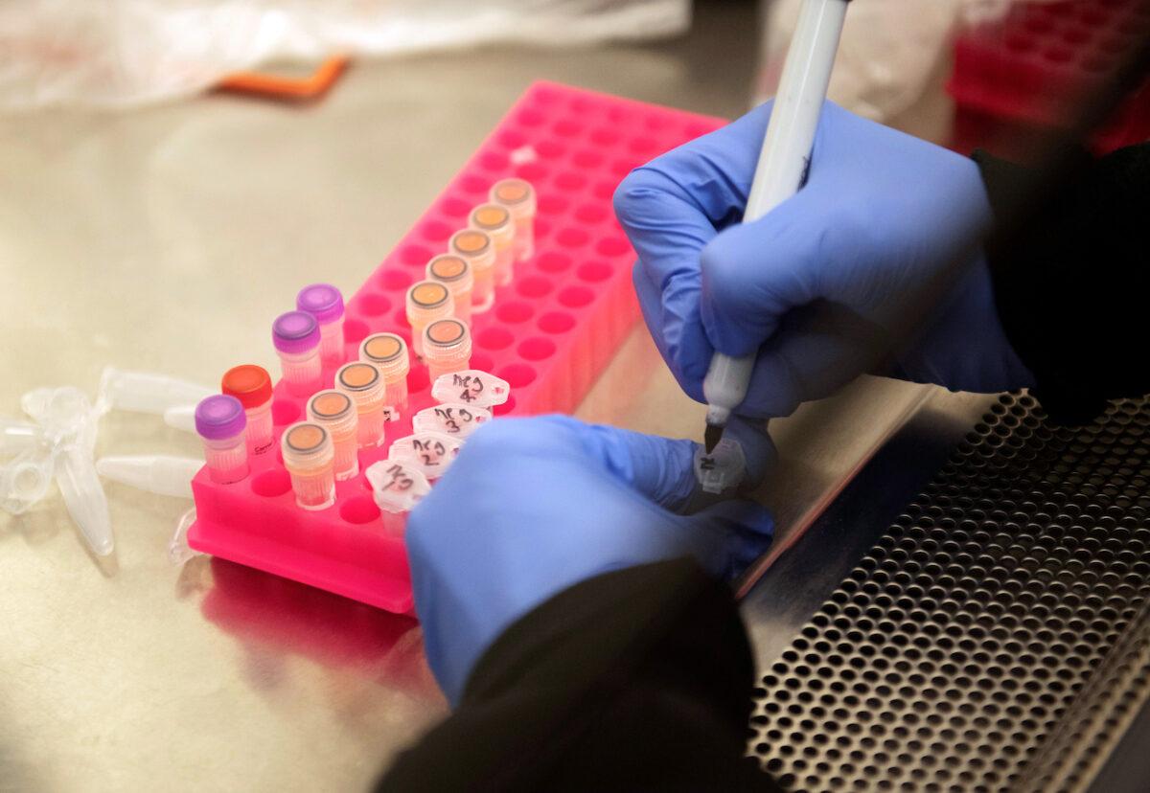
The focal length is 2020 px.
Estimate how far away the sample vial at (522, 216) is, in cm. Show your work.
Edges: (498, 181), (532, 256)
Physical size: about 2.4 cm
Size in pixels = sqrt((532 - 498)^2 + (256 - 181)^2) = 82 px
Depth = focal length * physical size / size in pixels = 2020 * 2.4 / 82 = 59.1 cm
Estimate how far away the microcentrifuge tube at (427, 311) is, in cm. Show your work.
Edges: (420, 281), (420, 357)
Physical size: about 2.1 cm
Size in pixels = 357 - 281 = 76 px
Depth = focal length * physical size / size in pixels = 2020 * 2.1 / 76 = 55.8 cm
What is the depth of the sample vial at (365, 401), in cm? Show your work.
Edges: (347, 363), (382, 444)
Physical size: about 2.3 cm
Size in pixels = sqrt((382 - 347)^2 + (444 - 363)^2) = 88 px
Depth = focal length * physical size / size in pixels = 2020 * 2.3 / 88 = 52.8 cm
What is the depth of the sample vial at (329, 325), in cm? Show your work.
Edges: (305, 286), (343, 360)
Physical size: about 2.3 cm
Size in pixels = sqrt((343 - 305)^2 + (360 - 286)^2) = 83 px
Depth = focal length * physical size / size in pixels = 2020 * 2.3 / 83 = 56.0 cm
